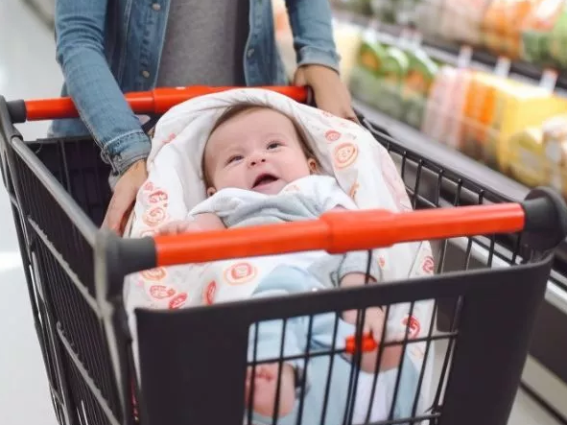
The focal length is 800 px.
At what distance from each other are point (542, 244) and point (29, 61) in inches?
229

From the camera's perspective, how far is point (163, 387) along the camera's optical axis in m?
0.80

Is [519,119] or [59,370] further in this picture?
[519,119]

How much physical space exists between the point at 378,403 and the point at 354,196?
52cm

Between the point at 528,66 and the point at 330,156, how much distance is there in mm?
1424

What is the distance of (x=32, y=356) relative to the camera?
231 cm

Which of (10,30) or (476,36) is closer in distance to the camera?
(476,36)

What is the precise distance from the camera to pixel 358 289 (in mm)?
825

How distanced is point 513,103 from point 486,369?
186cm

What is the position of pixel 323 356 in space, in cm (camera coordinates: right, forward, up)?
(5, 99, -18)

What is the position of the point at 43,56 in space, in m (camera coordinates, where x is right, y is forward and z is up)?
(-1.92, 6.36, 1.25)

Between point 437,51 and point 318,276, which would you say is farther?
point 437,51

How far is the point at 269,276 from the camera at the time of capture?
112cm

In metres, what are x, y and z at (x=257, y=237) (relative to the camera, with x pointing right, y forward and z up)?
(-0.03, 0.80, -0.02)

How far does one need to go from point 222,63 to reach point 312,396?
1000mm

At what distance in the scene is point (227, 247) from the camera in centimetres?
79

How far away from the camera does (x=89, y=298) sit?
89cm

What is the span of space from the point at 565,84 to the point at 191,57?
4.34ft

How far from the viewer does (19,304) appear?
2593mm

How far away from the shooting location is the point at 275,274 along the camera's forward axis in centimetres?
111

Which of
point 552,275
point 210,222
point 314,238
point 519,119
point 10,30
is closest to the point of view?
point 314,238

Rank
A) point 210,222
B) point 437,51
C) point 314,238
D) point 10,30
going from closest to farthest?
1. point 314,238
2. point 210,222
3. point 437,51
4. point 10,30

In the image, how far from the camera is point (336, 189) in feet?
4.77
